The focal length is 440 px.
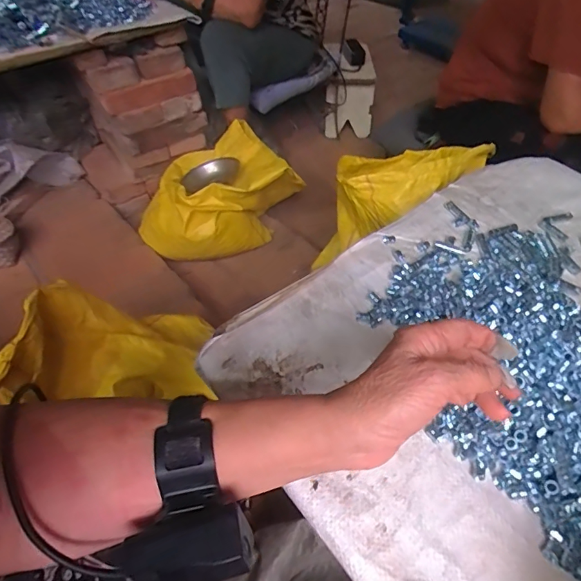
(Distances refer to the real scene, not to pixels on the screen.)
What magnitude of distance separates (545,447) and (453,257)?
0.249 m

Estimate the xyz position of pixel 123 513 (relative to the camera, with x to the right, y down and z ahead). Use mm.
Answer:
(-101, 135, 266)

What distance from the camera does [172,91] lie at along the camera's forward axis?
117.4cm

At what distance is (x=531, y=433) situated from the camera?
0.376 m

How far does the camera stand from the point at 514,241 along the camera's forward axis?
0.566 m

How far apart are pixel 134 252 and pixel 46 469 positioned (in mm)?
1009

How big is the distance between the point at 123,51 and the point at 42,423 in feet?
3.477

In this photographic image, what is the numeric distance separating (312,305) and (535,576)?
0.302 meters

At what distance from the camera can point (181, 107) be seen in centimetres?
122.4

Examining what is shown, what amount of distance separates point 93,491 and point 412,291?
369 millimetres

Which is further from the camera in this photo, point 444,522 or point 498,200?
point 498,200

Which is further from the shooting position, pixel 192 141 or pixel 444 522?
pixel 192 141

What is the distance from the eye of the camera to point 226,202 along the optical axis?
1.169 metres

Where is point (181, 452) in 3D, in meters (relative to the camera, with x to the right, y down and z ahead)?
(-0.065, 0.098, 0.265)

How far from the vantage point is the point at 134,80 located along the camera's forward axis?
114.9 cm

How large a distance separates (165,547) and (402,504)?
19.8 cm

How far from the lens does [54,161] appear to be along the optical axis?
1.351 m

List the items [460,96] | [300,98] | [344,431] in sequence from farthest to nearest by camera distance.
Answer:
[300,98] → [460,96] → [344,431]

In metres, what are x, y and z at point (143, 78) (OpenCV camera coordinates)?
(-0.380, -0.548, 1.136)

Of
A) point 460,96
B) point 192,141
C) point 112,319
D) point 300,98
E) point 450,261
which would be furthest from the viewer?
point 300,98

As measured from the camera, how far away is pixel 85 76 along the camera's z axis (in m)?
1.111

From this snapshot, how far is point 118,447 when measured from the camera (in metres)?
0.269

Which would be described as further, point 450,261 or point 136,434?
point 450,261
